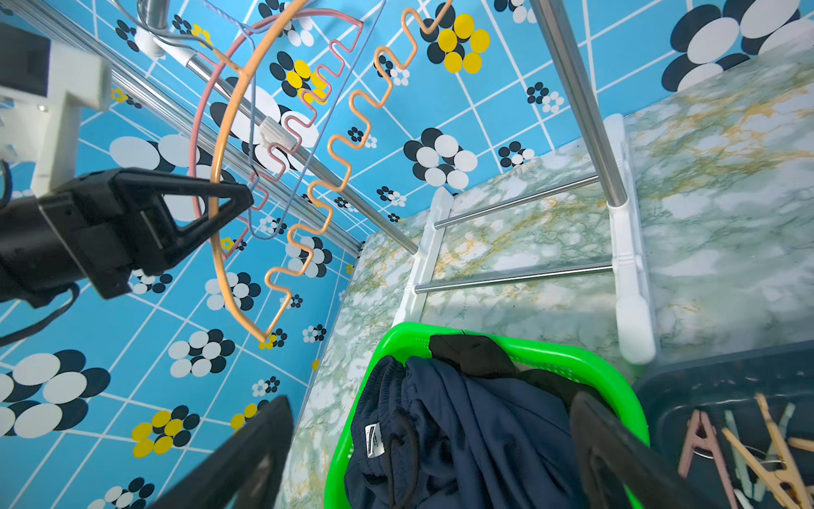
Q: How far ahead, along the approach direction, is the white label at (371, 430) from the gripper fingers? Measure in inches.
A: Something like 5.7 inches.
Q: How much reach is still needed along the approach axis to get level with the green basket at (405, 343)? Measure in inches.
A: About 11.8 inches.
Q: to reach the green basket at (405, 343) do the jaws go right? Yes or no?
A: No.
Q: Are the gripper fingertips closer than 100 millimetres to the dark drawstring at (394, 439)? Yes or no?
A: No.
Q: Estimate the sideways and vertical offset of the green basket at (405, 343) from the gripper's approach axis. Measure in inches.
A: To center the green basket at (405, 343) on the tool axis, the gripper moves 1.2 inches left and 10.2 inches down.
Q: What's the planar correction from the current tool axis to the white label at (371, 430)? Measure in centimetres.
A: To center the white label at (371, 430) on the tool axis, the gripper moves 6.2 centimetres left and 23.6 centimetres down.
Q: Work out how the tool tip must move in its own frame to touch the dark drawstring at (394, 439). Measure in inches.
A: You'd move 1.3 inches left, 8.9 inches down and 5.1 inches forward.
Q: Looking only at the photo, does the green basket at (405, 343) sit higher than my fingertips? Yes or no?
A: Yes.
